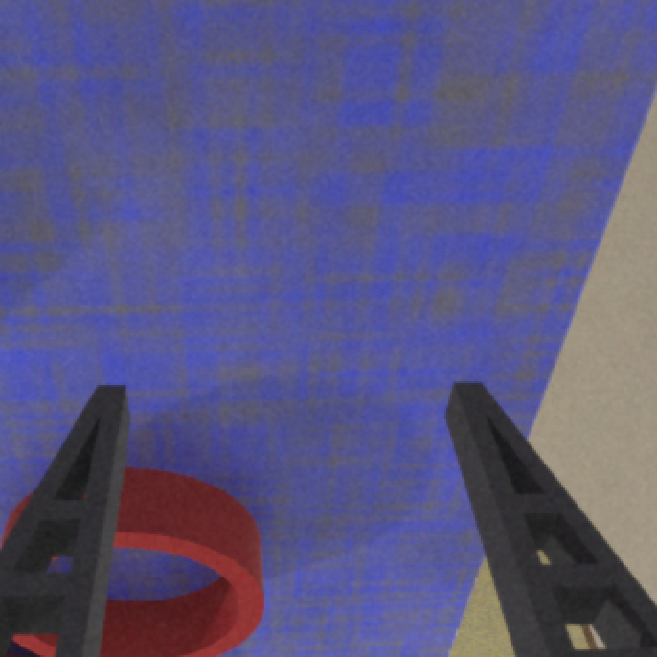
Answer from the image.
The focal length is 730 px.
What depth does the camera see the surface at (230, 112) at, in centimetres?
15.6

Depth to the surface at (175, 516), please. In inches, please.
8.8

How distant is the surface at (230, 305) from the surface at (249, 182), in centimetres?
3.7

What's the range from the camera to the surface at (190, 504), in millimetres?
230

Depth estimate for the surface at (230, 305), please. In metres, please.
0.192

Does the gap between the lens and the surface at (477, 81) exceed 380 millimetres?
No.

